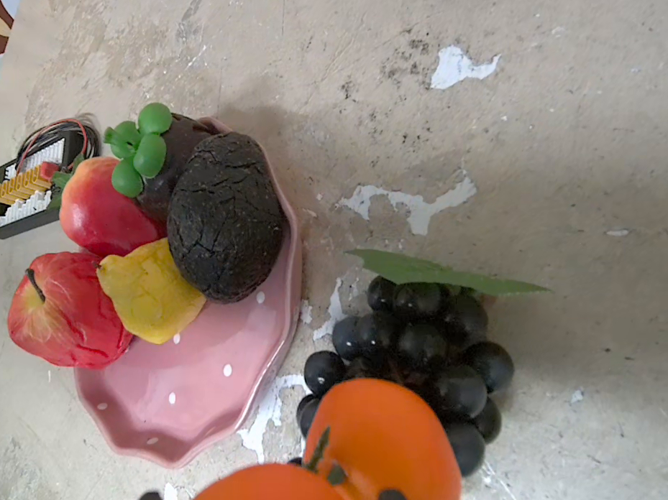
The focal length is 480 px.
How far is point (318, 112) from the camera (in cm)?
28.1
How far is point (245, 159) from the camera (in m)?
0.240
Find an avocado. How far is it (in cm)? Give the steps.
Position in the image: (226, 221)
Edges: (168, 237), (277, 201)
Size in pixels = √((277 - 168)² + (237 - 201)²) = 115 px
Actual size ≈ 5.7 cm
Depth = focal length × actual size / size in pixels = 480 × 5.7 / 115 = 23.8 cm
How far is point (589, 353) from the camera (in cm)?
18.2
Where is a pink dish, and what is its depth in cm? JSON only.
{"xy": [174, 395], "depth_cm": 29.3}
